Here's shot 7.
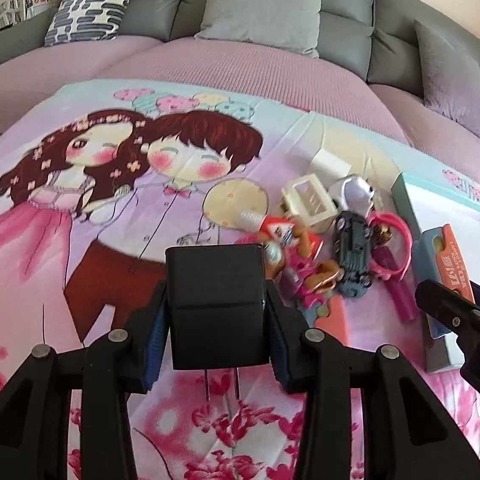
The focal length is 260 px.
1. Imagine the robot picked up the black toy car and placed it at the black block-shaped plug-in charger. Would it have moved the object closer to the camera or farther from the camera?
closer
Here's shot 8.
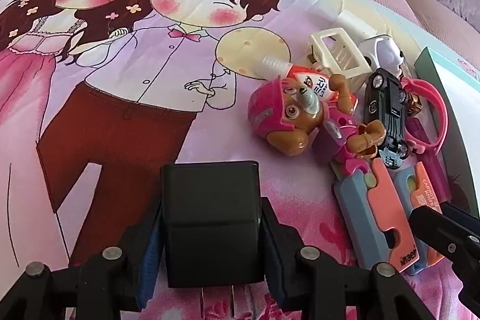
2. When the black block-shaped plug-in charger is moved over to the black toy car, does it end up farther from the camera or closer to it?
farther
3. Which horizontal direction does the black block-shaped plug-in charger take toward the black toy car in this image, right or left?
right
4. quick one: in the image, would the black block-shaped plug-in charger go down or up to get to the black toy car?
up
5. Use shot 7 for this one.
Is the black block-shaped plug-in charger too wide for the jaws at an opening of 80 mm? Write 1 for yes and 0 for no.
0
